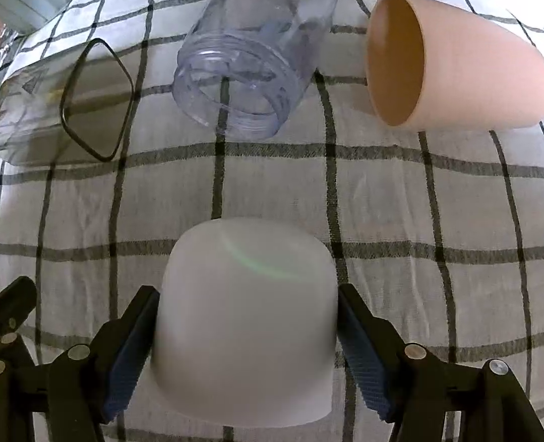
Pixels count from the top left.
Input: Depth order question: does the checked cloth at (x=469, y=267) come after the white frosted cup at (x=248, y=317) going away from the camera?
Output: yep
Input: Which sits closer to the camera, pixel (x=270, y=5) or pixel (x=393, y=296), in this frame?
Output: pixel (x=270, y=5)
Input: depth of pixel (x=64, y=22)
A rough figure will do. Don't use digits.
Output: twenty-two centimetres
